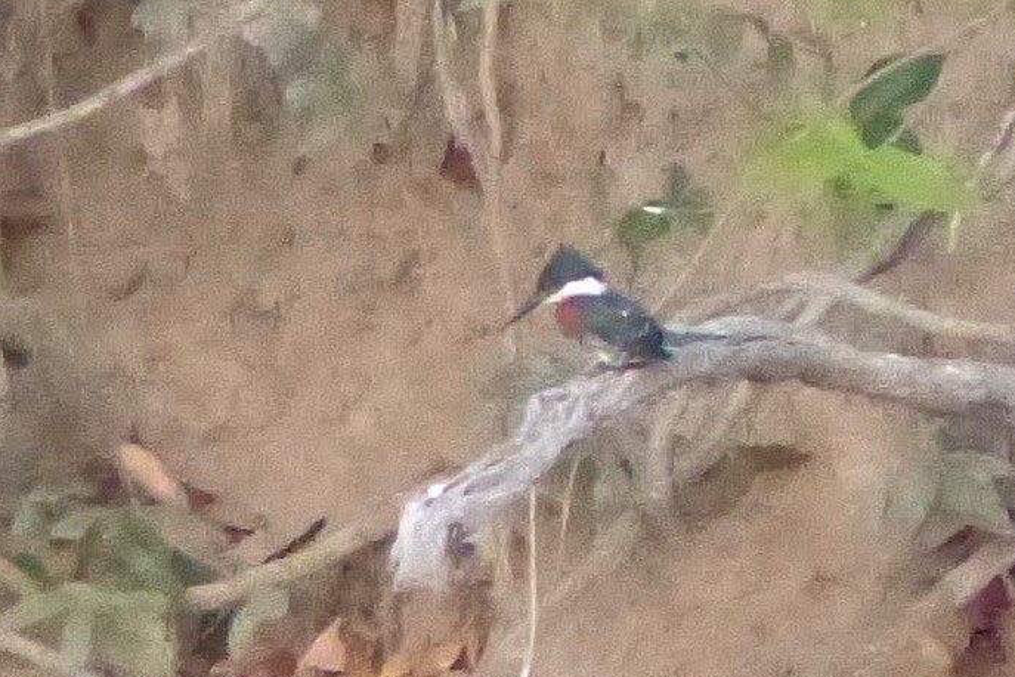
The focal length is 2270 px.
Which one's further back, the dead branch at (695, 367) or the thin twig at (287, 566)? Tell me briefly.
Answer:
The thin twig, it's more distant.
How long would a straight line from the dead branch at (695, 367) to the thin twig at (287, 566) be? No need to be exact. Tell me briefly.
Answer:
About 0.8 metres.
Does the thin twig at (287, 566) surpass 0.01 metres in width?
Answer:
Yes
